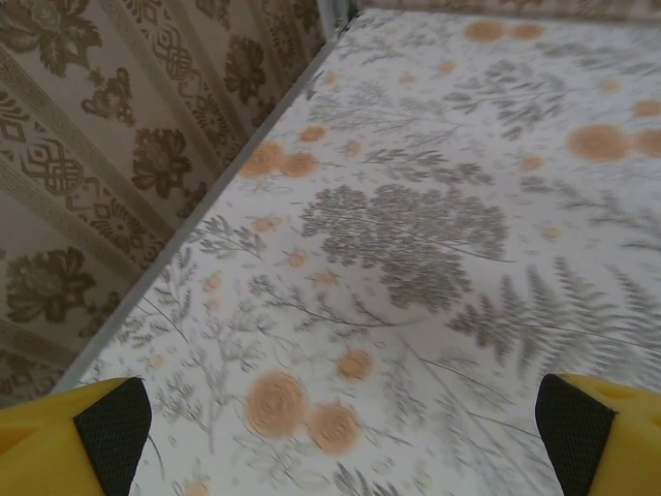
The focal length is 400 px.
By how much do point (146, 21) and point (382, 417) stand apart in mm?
345

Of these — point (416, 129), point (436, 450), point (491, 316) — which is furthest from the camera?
point (416, 129)

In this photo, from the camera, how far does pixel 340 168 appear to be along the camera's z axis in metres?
0.35

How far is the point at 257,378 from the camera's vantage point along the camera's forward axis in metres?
0.26

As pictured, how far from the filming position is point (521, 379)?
231 mm

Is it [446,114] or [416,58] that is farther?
[416,58]

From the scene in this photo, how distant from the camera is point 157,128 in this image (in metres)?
0.36

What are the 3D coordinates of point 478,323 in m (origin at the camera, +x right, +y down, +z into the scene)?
(0.091, 0.047, 0.253)

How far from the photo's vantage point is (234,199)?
13.89 inches

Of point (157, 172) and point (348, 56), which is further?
point (348, 56)

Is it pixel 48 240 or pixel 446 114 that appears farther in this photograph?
pixel 446 114

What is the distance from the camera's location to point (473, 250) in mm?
281

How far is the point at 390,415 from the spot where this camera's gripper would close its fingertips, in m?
0.16

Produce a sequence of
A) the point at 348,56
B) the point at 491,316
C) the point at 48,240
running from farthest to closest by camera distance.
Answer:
1. the point at 348,56
2. the point at 48,240
3. the point at 491,316

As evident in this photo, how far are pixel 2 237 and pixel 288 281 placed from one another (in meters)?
0.20

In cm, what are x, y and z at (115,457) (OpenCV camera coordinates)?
(-4.5, 4.3, 8.2)

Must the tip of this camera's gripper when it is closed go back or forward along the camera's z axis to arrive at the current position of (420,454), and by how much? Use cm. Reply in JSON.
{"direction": "forward", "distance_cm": 12.8}

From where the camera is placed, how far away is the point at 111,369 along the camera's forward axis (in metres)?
0.29

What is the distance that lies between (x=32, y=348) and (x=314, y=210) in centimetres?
25.1

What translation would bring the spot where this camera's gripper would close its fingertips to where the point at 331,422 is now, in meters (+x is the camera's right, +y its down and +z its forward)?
(-0.004, 0.069, 0.146)

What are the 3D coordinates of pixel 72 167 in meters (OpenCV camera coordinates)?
(-0.200, -0.062, 0.304)

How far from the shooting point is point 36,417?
72 mm

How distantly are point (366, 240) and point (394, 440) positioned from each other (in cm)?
13.8

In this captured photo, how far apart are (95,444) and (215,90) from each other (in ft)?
1.27

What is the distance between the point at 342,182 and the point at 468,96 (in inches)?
5.62

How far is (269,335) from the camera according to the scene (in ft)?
0.91

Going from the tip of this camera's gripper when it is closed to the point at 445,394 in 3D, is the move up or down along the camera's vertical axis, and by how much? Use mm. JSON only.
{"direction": "down", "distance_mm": 51}
